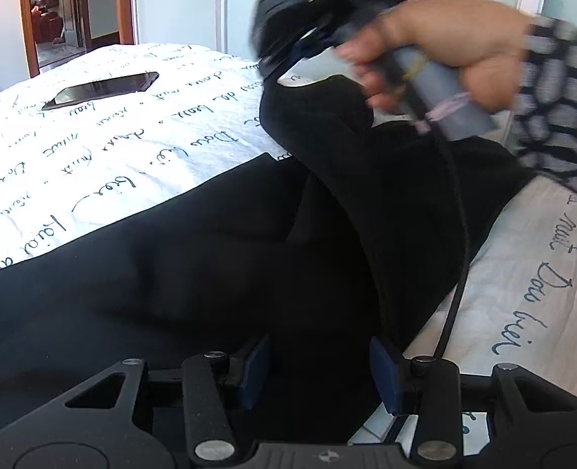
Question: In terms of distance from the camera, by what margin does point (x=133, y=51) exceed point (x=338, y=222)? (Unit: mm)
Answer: 364

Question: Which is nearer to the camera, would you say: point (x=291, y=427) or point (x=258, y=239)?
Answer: point (x=291, y=427)

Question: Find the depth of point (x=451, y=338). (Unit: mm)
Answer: 160

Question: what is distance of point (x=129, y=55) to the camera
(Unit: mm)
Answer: 547

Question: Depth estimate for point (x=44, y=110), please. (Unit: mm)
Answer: 396

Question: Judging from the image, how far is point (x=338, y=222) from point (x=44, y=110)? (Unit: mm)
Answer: 428

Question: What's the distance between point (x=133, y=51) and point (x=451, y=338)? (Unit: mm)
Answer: 650

